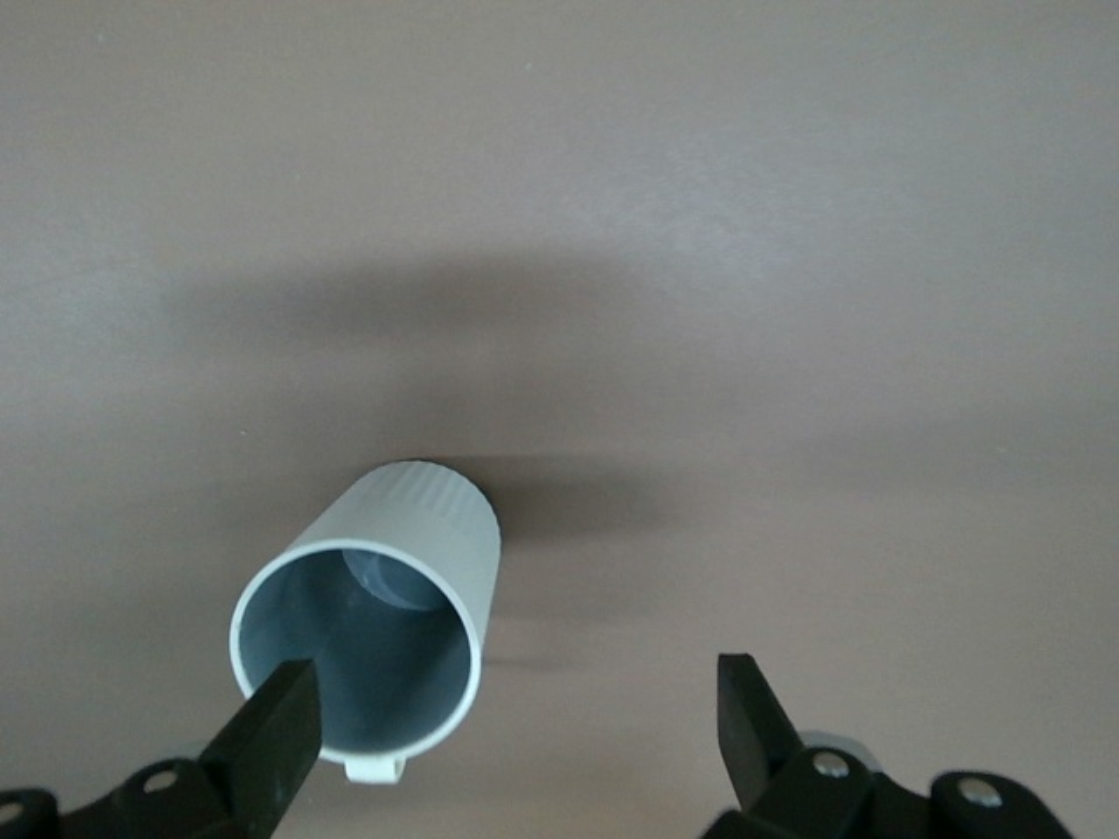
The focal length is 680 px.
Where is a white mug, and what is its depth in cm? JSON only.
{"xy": [378, 595], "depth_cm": 31.8}
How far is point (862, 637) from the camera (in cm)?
32.2
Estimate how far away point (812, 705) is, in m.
0.332
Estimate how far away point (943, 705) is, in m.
0.329
